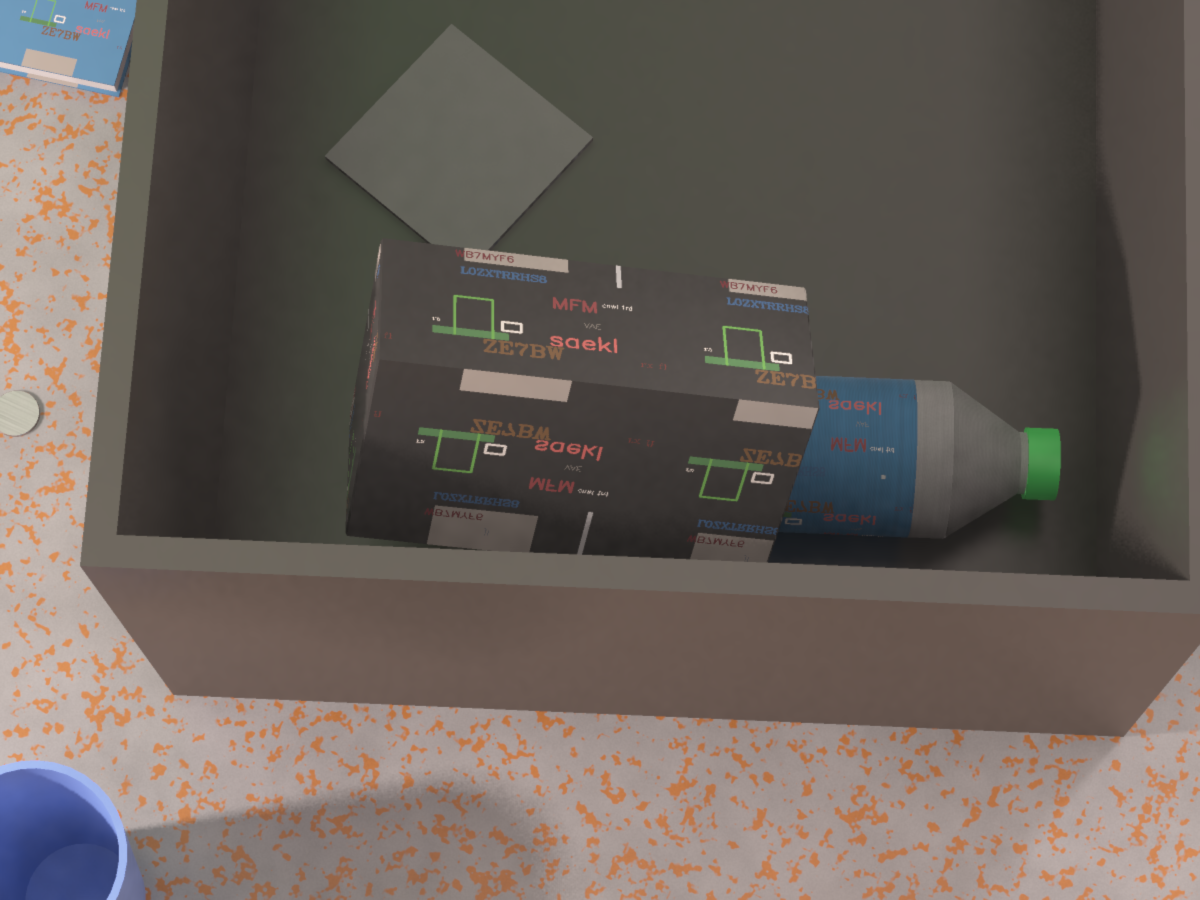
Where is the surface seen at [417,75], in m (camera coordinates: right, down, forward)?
(-0.082, -0.167, 1.320)

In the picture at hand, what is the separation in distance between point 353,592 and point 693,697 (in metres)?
0.200

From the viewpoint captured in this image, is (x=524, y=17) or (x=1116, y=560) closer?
(x=1116, y=560)

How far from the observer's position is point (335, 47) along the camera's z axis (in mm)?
1329

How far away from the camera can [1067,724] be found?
4.000ft

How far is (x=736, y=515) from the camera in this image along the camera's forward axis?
1133mm

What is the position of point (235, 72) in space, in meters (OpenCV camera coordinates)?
(-0.157, -0.162, 1.270)

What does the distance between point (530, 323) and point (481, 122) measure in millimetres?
241

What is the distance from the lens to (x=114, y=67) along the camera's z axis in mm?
1316

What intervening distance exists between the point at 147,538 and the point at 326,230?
0.296 metres

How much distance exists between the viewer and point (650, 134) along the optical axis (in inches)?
51.77

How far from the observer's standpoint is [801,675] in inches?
45.39

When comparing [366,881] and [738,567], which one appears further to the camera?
[366,881]

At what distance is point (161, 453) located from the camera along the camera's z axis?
112.5cm

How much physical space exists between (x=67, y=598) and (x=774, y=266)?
1.109 feet

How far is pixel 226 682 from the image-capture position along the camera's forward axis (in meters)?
1.218

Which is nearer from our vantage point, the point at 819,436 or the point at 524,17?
the point at 819,436
